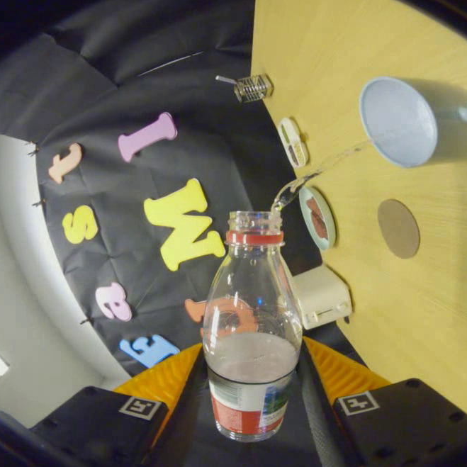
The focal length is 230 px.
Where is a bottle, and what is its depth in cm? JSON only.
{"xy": [253, 319], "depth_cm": 10.5}
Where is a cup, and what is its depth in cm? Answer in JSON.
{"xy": [398, 113], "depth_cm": 11.0}
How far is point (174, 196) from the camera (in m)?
0.91
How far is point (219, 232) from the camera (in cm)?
91.7
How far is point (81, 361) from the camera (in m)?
1.57
